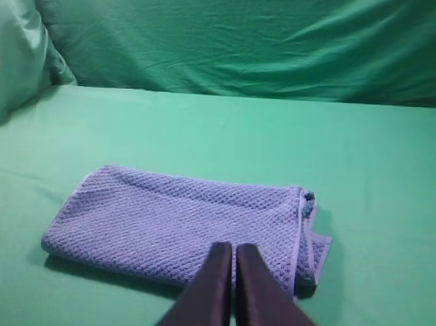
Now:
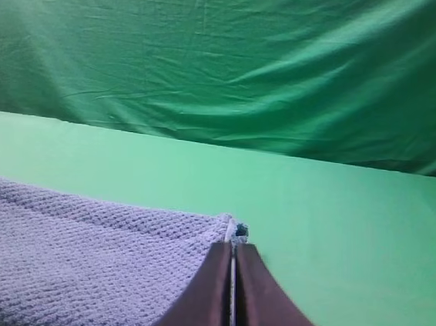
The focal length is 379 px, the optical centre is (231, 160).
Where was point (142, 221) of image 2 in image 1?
[236, 197]
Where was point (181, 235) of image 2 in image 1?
[266, 206]
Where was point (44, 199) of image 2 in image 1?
[165, 184]
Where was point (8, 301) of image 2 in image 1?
[171, 265]
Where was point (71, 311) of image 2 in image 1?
hidden
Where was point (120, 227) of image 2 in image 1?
[222, 202]
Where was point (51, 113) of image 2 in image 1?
[135, 82]
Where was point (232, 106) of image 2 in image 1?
[289, 61]
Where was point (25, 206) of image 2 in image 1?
[154, 191]
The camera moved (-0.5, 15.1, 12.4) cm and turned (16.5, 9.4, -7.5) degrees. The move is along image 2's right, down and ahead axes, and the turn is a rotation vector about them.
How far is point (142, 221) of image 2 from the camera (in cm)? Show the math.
In image 1: (236, 197)
Lens distortion: small
With the camera's turn undone = (236, 197) rotated by (-16.5, -9.4, 7.5) degrees = (158, 311)
Shift in y = 311 - 221 = 90 px
Pixels from centre = 311 - 160 = 151 px
Depth = (focal length · move down - pixels from centre · move ahead) / shift = (379 · 15.1 - 151 · 12.4) / 90 = (5722.9 - 1872.4) / 90 = 3850.5 / 90 = 42.8 cm
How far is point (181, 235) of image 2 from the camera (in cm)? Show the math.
In image 1: (266, 206)
Lens distortion: small
With the camera's turn undone = (266, 206) rotated by (-16.5, -9.4, 7.5) degrees = (189, 324)
Shift in y = 324 - 235 = 89 px
Pixels from centre = 324 - 160 = 164 px
Depth = (focal length · move down - pixels from centre · move ahead) / shift = (379 · 15.1 - 164 · 12.4) / 89 = (5722.9 - 2033.6) / 89 = 3689.3 / 89 = 41.5 cm
